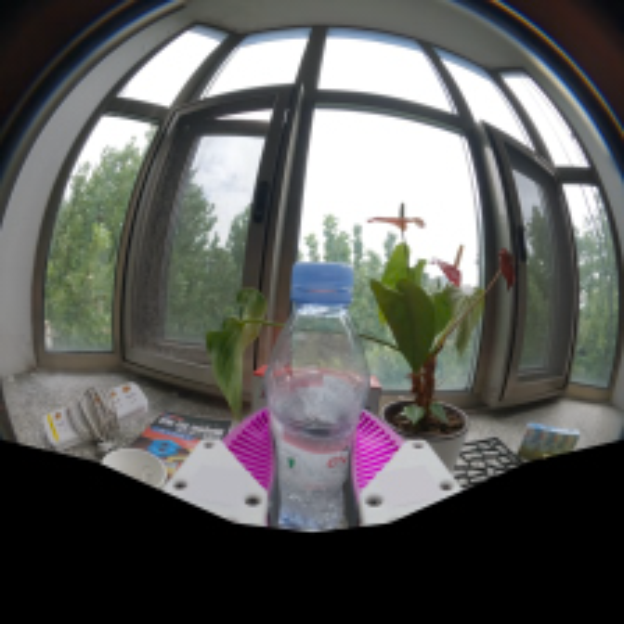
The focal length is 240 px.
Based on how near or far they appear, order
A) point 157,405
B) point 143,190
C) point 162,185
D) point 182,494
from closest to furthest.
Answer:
point 182,494, point 157,405, point 143,190, point 162,185

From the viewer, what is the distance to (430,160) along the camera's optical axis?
0.673m

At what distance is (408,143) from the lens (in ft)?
2.220

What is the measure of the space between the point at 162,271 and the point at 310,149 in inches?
25.83

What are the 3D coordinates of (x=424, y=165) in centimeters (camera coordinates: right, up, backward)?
(39.5, 51.2, -67.5)

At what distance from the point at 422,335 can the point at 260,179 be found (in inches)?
22.94

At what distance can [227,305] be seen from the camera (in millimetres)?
702

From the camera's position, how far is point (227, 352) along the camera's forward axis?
33.8 centimetres

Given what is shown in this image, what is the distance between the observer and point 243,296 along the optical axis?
38.5cm

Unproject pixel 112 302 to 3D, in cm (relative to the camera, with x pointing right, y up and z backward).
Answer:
(-78.1, 3.5, -70.7)

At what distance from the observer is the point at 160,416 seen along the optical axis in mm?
473

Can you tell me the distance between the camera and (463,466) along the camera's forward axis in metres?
0.371

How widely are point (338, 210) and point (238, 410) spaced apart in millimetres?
620

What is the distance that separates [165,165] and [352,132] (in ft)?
2.387

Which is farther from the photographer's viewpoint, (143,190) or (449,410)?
(143,190)

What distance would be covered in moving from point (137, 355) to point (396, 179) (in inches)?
41.59

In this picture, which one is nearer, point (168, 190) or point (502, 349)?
point (502, 349)

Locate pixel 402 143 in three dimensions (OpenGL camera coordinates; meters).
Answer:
(0.326, 0.607, -0.678)

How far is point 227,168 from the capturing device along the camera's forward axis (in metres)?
0.689

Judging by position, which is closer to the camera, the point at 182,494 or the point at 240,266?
the point at 182,494

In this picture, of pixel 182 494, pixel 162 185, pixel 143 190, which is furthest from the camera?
pixel 162 185

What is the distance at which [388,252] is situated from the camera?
695 mm

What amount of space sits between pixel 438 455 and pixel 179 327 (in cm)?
78.1
